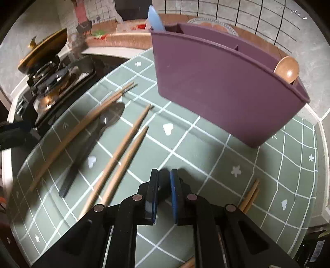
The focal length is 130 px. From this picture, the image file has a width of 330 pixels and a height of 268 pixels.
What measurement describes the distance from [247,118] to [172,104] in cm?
10.6

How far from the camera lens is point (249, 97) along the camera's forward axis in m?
0.098

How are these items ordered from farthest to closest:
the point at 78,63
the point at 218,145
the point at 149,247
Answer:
the point at 78,63 → the point at 218,145 → the point at 149,247

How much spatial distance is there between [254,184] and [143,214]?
0.133 m

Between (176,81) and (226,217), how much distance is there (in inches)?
5.96

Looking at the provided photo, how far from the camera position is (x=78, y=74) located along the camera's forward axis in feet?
0.808

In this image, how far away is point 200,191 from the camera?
0.400 feet

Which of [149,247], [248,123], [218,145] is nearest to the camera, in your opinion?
[149,247]

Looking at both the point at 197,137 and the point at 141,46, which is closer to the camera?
the point at 197,137

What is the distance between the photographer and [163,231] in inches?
4.03

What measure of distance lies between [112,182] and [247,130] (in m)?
0.167

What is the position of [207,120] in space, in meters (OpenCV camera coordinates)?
(0.059, -0.026, 0.166)

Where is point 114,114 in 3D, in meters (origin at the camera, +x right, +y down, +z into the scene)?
(-0.074, -0.038, 0.176)

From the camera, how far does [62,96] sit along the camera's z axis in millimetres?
198

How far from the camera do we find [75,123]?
6.78 inches

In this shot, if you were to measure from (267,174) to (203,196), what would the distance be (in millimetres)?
95

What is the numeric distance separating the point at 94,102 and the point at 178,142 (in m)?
0.162

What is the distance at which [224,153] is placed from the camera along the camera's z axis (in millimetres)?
141

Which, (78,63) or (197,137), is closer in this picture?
(197,137)

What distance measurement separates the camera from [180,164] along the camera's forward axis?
0.138m

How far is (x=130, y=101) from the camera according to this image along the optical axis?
0.619ft

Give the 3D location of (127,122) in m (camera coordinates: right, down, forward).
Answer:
(-0.051, -0.025, 0.169)

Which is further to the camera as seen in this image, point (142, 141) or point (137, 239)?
point (142, 141)
